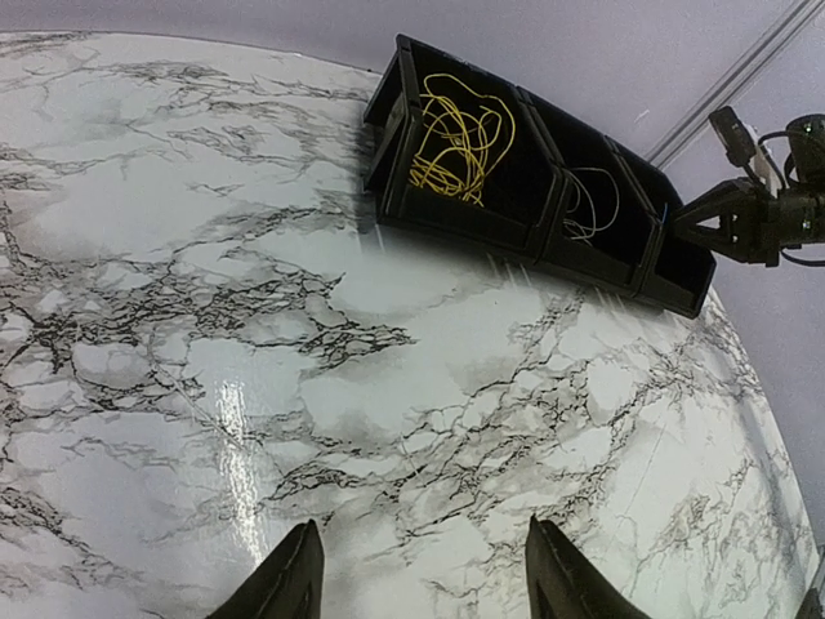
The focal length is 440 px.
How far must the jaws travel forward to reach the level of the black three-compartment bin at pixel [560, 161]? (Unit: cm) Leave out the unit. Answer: 25.6
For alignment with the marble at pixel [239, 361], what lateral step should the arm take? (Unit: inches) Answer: left: 3.5
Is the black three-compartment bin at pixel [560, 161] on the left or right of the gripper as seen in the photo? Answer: right
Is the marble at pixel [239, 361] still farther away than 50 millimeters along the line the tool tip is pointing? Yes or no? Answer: Yes
